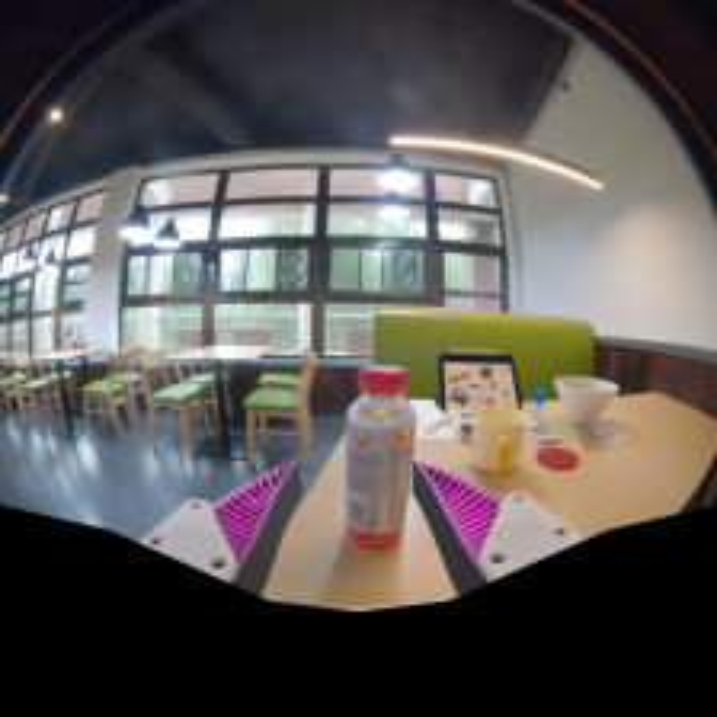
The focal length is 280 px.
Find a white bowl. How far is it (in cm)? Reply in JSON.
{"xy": [584, 401], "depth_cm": 48.1}
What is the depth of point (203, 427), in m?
2.36
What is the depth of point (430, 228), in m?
2.98
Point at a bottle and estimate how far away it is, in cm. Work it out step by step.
Pixel: (379, 459)
Opposite edges: (347, 456), (411, 456)
Size in pixels = 411 - 347 = 64 px
Physical size: about 5.5 cm
Depth = focal length * physical size / size in pixels = 280 * 5.5 / 64 = 24.1 cm
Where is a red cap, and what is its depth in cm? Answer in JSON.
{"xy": [382, 382], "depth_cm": 22.8}
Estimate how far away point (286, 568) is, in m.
0.20
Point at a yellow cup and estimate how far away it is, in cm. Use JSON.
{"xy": [497, 440], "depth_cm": 36.8}
